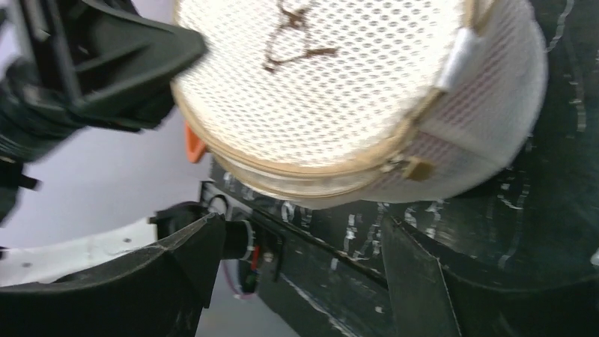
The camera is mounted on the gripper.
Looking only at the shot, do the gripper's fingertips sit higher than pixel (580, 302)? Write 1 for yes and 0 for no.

1

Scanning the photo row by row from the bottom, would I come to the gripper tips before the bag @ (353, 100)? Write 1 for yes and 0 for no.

1

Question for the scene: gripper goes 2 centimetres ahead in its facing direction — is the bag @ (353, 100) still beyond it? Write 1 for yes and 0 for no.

1

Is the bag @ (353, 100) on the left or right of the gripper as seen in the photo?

Right!

